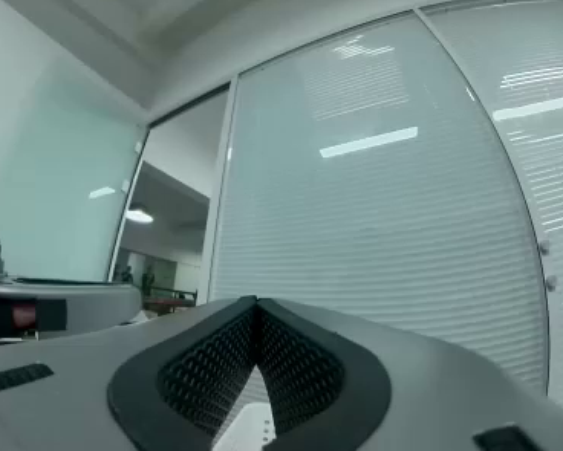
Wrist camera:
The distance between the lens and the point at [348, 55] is 91 cm.
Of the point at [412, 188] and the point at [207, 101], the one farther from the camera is the point at [207, 101].
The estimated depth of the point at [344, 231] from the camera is 74 cm.
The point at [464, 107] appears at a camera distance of 64 cm.
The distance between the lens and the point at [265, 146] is 98 cm.
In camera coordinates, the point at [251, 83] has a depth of 115 cm.
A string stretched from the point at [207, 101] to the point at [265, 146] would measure 77 cm.
